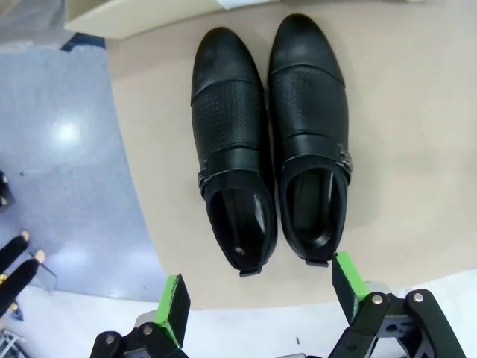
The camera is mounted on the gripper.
1. Is the breadth of the glossy black shoes smaller than 100mm? Yes or no?
Yes.
